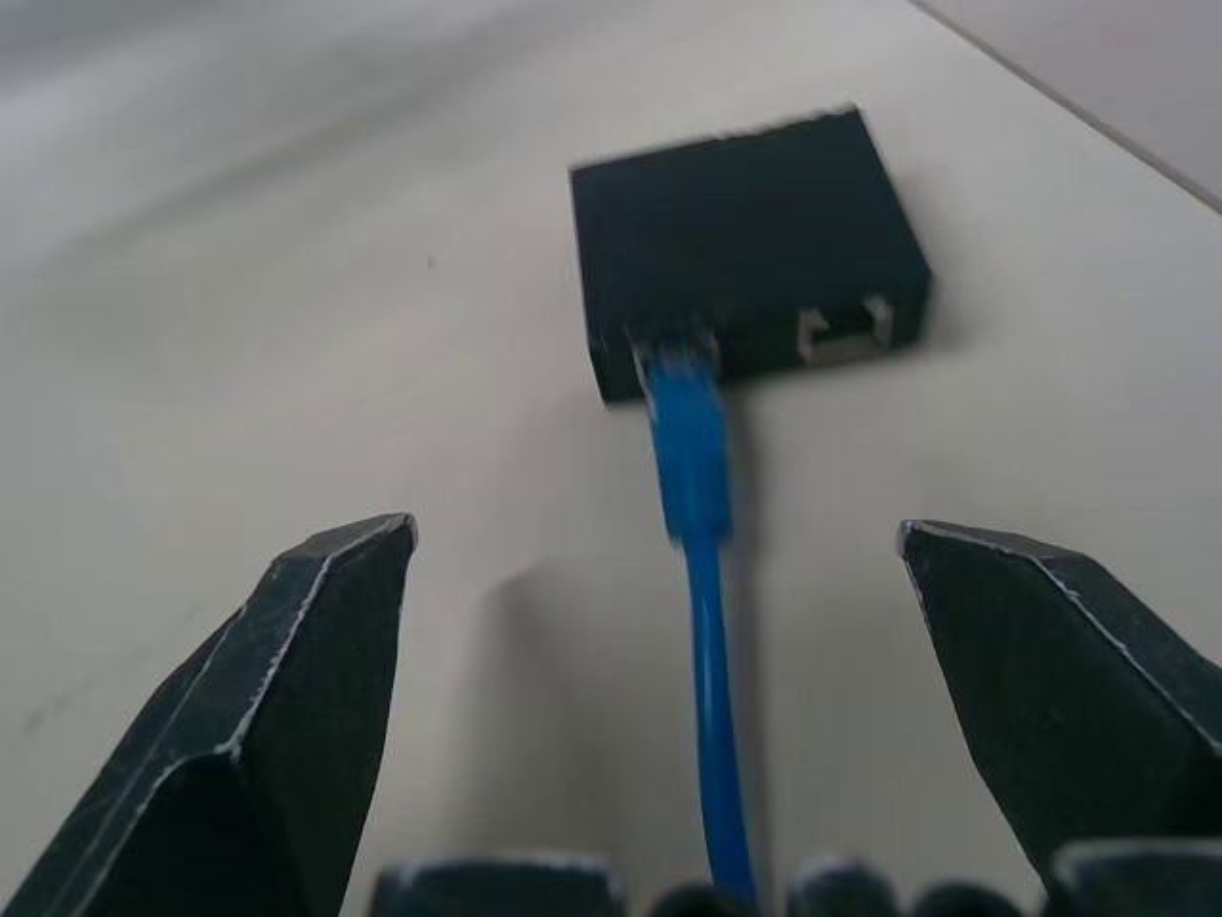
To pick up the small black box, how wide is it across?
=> 5.4 centimetres
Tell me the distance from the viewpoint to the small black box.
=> 12.0 centimetres
